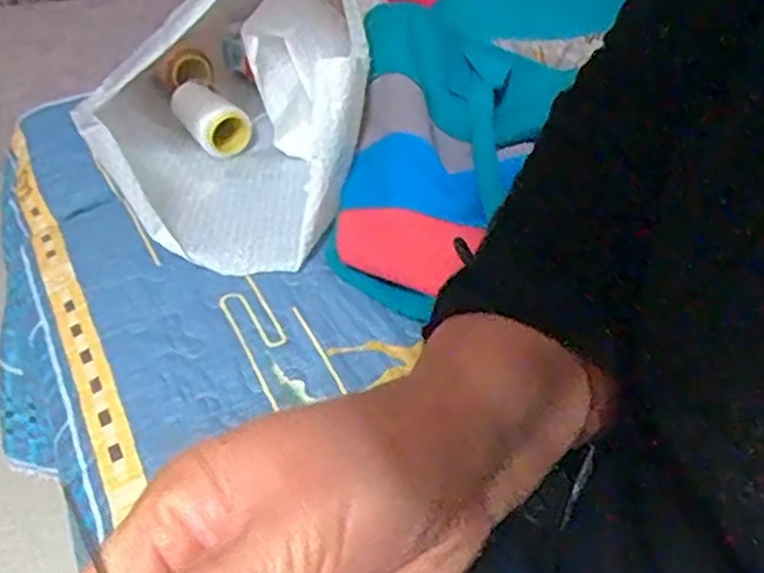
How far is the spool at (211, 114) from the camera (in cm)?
80.9
